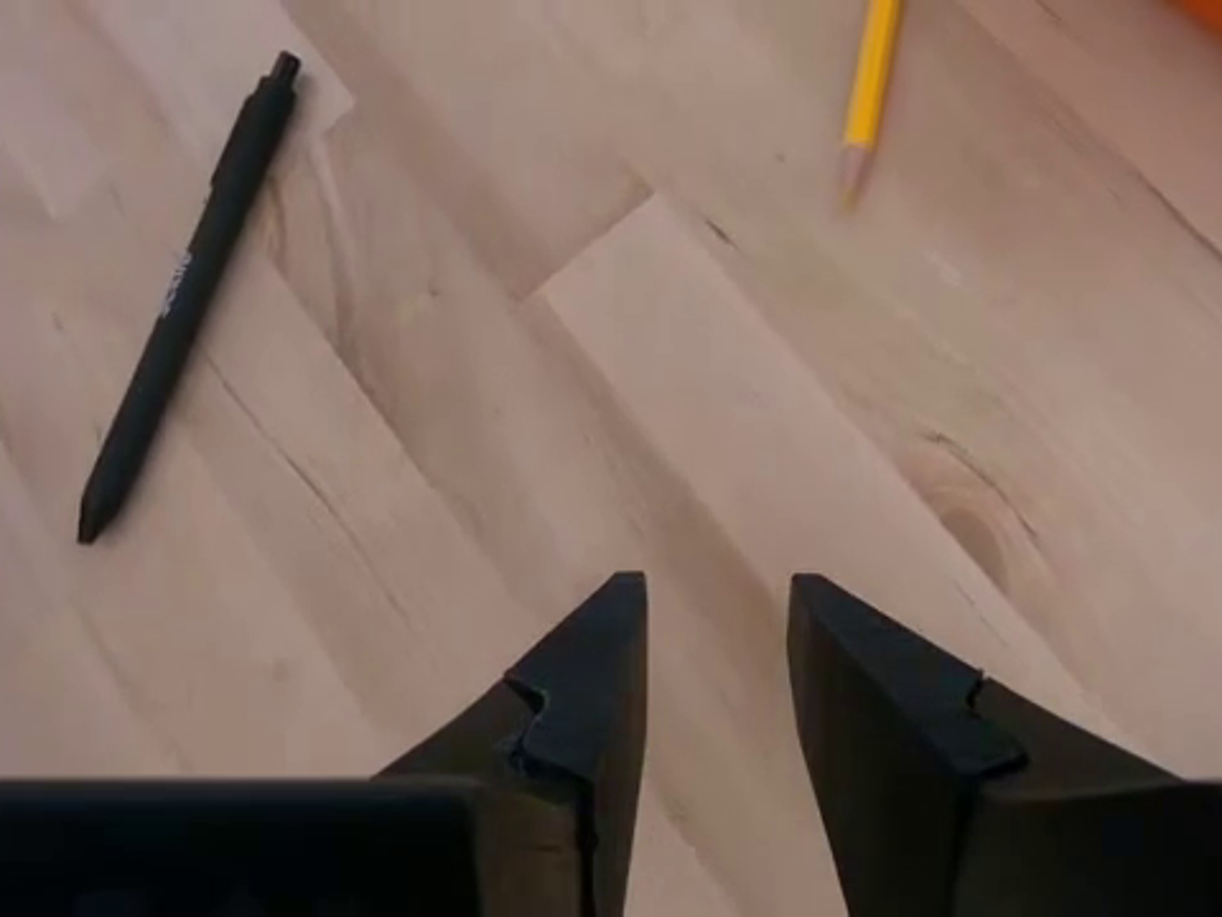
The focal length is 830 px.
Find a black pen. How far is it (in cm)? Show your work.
Location: (184, 281)
Endpoints: (84, 544), (290, 53)
Apparent size = √((290 - 84)² + (544 - 53)²) = 532 px
True size ≈ 14.5 cm
Depth = focal length · true size / apparent size = 830 · 14.5 / 532 = 22.6 cm
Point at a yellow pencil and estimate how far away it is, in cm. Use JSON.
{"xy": [869, 92], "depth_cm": 20.7}
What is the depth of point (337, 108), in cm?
23.3
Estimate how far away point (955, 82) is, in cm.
21.0
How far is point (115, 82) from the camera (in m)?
0.25
